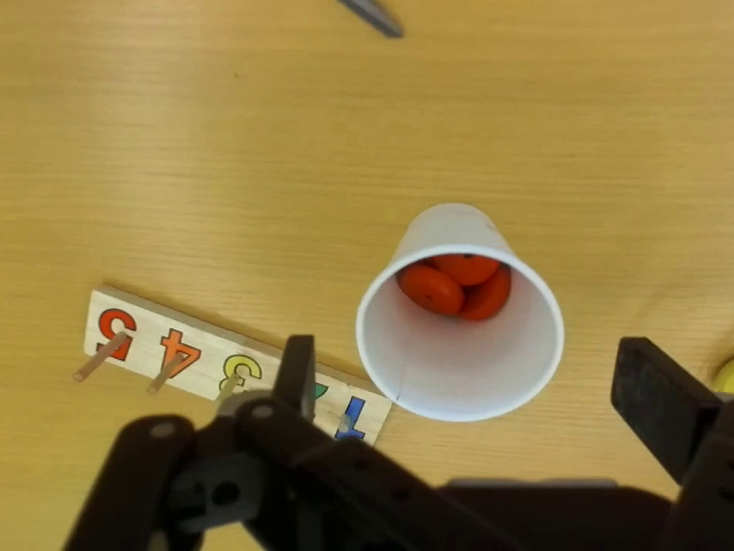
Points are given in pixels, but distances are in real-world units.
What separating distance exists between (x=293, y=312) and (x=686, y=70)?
26.3cm

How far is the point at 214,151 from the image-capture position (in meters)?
0.34

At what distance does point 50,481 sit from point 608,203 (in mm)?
479

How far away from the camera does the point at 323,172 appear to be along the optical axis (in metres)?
0.33

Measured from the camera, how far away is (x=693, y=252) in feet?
1.07

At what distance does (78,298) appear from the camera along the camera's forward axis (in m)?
0.39

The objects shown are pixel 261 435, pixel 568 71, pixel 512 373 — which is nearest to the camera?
pixel 261 435

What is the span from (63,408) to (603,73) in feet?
1.43

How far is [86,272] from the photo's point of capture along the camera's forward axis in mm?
380

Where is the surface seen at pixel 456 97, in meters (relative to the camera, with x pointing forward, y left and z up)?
(0.306, -0.048, 0.097)

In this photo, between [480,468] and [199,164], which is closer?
[199,164]

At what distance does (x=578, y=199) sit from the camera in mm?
322

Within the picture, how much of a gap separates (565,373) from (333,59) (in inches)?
9.58

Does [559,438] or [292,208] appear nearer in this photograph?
[292,208]

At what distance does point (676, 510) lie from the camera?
8.0cm

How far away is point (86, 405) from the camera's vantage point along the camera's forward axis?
0.43m

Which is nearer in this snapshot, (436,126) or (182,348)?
(436,126)

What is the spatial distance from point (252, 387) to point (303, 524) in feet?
0.99

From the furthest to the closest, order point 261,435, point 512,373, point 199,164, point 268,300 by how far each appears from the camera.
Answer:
point 268,300, point 199,164, point 512,373, point 261,435

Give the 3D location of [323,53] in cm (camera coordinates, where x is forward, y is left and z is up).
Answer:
(30.5, 2.4, 12.0)

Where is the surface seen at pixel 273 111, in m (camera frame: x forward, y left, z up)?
(0.321, 0.054, 0.094)

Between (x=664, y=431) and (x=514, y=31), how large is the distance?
0.23 metres

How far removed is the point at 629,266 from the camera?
334mm
